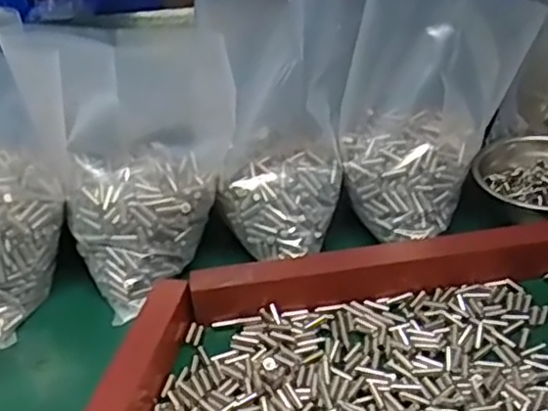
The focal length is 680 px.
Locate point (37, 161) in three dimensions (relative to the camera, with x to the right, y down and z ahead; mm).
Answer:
(-191, -34, 572)

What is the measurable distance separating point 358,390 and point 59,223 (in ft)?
0.92

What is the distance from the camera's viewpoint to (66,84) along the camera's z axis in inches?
20.08

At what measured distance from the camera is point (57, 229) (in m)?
0.56

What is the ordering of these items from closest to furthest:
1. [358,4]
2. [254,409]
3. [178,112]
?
[254,409] < [358,4] < [178,112]

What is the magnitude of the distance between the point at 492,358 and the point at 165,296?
9.51 inches

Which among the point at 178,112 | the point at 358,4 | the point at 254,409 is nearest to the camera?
the point at 254,409

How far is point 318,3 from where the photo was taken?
20.37 inches

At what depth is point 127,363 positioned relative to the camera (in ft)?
1.51

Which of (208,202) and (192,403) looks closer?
(192,403)

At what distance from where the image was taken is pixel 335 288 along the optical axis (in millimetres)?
530

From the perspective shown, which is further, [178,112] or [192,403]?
[178,112]

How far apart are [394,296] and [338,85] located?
17.7 centimetres

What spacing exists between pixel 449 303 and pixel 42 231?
323 millimetres

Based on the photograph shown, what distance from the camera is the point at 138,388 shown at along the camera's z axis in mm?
460

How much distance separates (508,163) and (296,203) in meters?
0.21

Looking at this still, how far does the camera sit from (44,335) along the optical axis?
583 millimetres

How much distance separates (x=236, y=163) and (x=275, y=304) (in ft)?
0.40

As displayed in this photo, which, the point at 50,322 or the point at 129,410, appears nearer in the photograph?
the point at 129,410

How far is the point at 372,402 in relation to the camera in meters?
0.44

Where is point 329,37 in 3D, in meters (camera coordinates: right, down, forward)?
(0.043, -0.127, 0.531)

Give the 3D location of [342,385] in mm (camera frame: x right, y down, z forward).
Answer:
(47, 124, 460)

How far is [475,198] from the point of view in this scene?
2.141 ft
